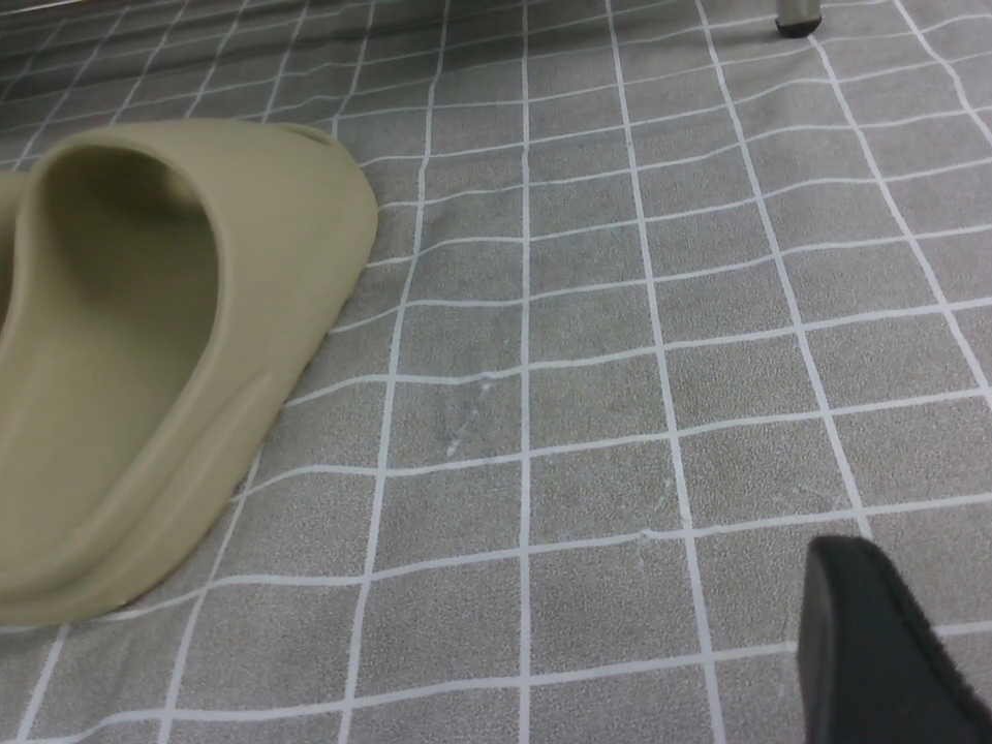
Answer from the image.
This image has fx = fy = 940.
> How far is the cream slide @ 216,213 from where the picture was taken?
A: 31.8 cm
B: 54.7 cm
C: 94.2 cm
A
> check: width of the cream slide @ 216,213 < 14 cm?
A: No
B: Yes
B
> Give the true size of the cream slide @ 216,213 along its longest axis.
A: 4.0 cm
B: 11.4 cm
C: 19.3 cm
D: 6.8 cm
C
